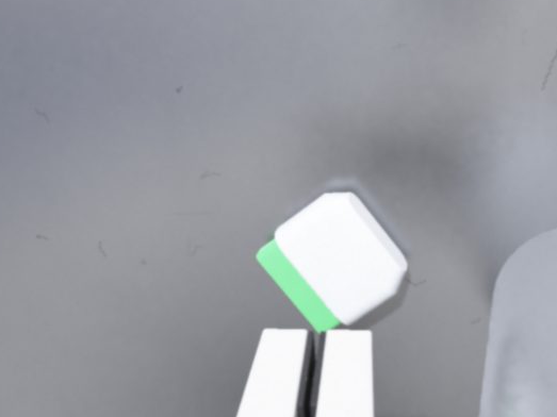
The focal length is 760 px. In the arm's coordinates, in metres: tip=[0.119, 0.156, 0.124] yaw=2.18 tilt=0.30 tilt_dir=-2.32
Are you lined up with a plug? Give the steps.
Plug: at (334, 261)
Where the gripper would land: (368, 233)
Offset right in the picture ≈ -0.009 m
Offset up in the picture ≈ -0.007 m
Picture right, in the arm's axes = (cos(yaw), sin(yaw)) = (cos(2.18), sin(2.18)) = (-0.572, 0.820)
Picture up, in the arm's axes = (-sin(yaw), cos(yaw)) = (-0.820, -0.572)
Move = offset right × picture right + offset up × picture up = -0.009 × (-0.572, 0.820) + (-0.007) × (-0.820, -0.572) = (0.011, -0.003) m
Goal = tip + move = (0.119, 0.156) + (0.011, -0.003) = (0.130, 0.153) m
Length of the move = √(0.011² + (-0.003)²) = 0.011 m
Lined up (within 0.02 m)? 0.011 < 0.02, so yes
